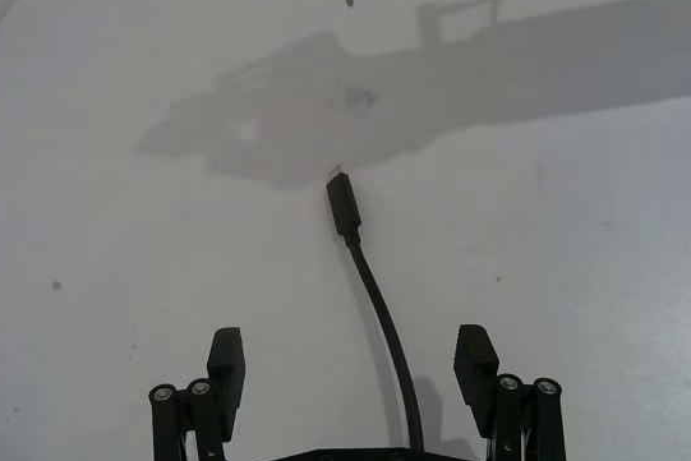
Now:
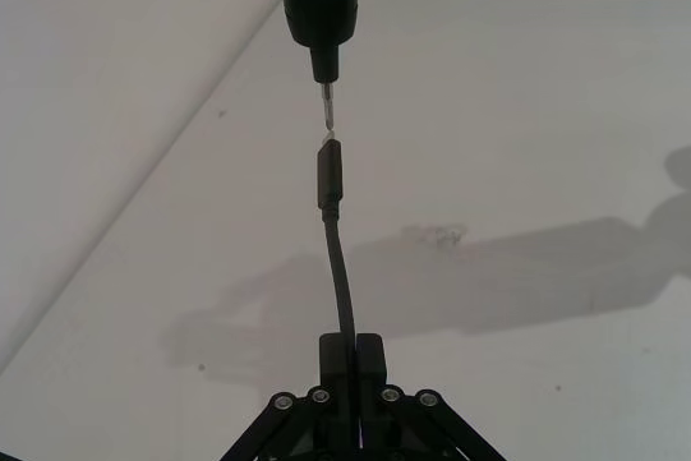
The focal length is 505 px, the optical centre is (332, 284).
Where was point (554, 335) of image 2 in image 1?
[493, 211]
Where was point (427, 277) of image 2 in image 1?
[335, 149]
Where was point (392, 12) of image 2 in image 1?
out of view
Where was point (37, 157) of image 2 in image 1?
out of view
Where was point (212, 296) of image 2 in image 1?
[70, 192]
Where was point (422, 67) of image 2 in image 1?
out of view
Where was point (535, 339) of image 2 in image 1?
[469, 217]
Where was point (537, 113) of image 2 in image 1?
out of view
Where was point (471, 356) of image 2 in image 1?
[391, 244]
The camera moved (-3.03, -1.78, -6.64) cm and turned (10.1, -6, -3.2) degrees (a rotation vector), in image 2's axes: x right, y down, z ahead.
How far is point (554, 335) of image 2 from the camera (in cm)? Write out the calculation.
Match in image 1: (493, 211)
Lens distortion: small
Without the rotation = (493, 211) rotated by (-10.1, 6, 3.2) degrees = (553, 310)
Shift in y = 310 - 335 = -25 px
Pixels from centre = 310 - 284 = 26 px
Depth = (focal length * move down - pixels from centre * move ahead) / shift = (505 * (-1.78) - 26 * (-6.64)) / (-25) = (-898.9 - (-172.64)) / (-25) = -726.26 / (-25) = 29.1 cm
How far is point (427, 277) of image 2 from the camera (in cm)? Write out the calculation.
Match in image 1: (335, 149)
Lens distortion: small
Without the rotation = (335, 149) rotated by (-10.1, 6, 3.2) degrees = (392, 242)
Shift in x = 392 - 427 = -35 px
Pixels from centre = 392 - 332 = 60 px
Depth = (focal length * move right - pixels from centre * move ahead) / shift = (505 * (-3.03) - 60 * (-6.64)) / (-35) = (-1530.15 - (-398.4)) / (-35) = -1131.75 / (-35) = 32.3 cm
